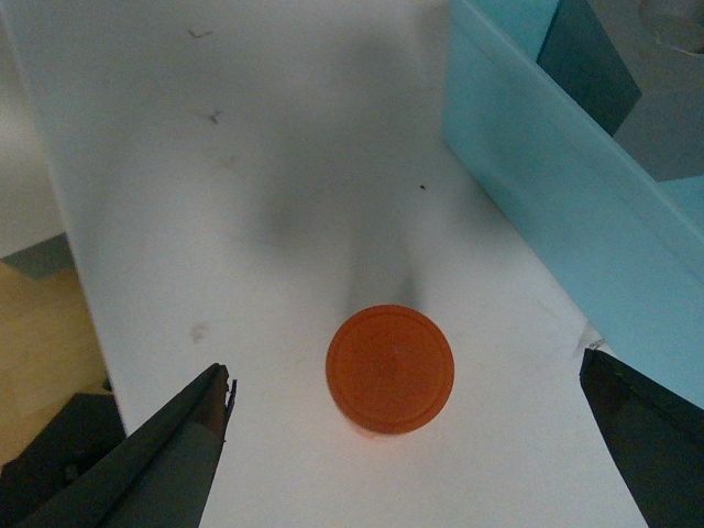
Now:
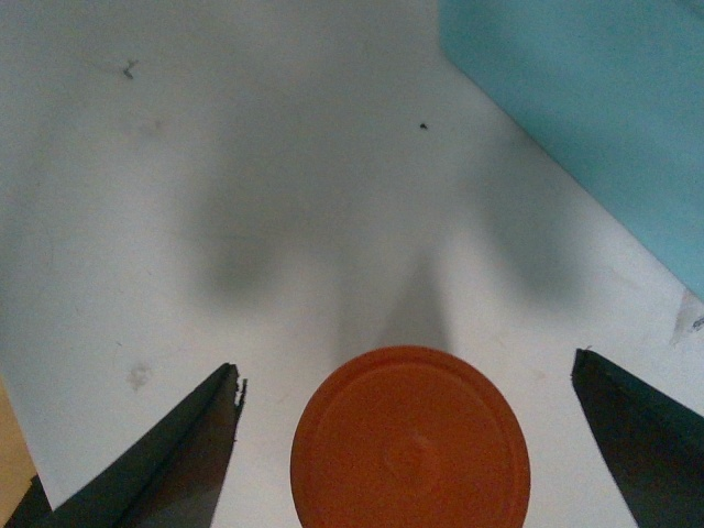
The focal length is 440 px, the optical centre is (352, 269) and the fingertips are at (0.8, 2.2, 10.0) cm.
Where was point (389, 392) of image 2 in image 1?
[384, 327]
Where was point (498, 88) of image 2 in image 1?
[478, 170]
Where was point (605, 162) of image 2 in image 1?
[542, 231]
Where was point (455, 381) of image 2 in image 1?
[421, 327]
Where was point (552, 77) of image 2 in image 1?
[511, 170]
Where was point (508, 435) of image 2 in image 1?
[444, 357]
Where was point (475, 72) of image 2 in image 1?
[464, 156]
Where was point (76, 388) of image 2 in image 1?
[150, 335]
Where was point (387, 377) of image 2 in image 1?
[385, 320]
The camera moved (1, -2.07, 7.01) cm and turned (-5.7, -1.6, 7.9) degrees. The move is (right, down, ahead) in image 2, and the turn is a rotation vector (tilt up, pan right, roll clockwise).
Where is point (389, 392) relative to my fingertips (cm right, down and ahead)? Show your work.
Match in image 1: (384, 327)
Lens distortion: small
With the camera's turn undone = (384, 327) rotated by (5.7, 1.6, -7.9) degrees = (401, 277)
Shift in y = 277 - 392 = -115 px
Pixels from centre = 277 - 269 = 8 px
Depth = (focal length * move down - pixels from centre * move ahead) / shift = (440 * (-2.07) - 8 * 7.01) / (-115) = (-910.8 - 56.08) / (-115) = -966.88 / (-115) = 8.4 cm
Right of the camera = (x - centre x) * depth / focal length = (389 - 352) * 8.4 / 440 = 0.7 cm
Down from the camera = (y - centre y) * depth / focal length = (392 - 269) * 8.4 / 440 = 2.3 cm
From the fingertips = (right, down, depth) - fingertips = (0.7, 2.3, 8.4) - (0.8, 2.2, 10.0) = (-0.1, 0.1, -1.6) cm
Between the fingers? yes
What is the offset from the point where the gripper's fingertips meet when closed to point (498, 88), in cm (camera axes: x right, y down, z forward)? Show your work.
Match in image 1: (478, 170)
Lens distortion: small, but there's too little parallax to triangulate reliably
Estimated depth ≈ 18.0 cm
Right of the camera = (x - centre x) * depth / focal length = (498 - 352) * 18.0 / 440 = 6.0 cm
Down from the camera = (y - centre y) * depth / focal length = (88 - 269) * 18.0 / 440 = -7.4 cm
From the fingertips = (right, down, depth) - fingertips = (6.0, -7.4, 18.0) - (0.8, 2.2, 10.0) = (5.2, -9.6, 8.0) cm
Between the fingers? no
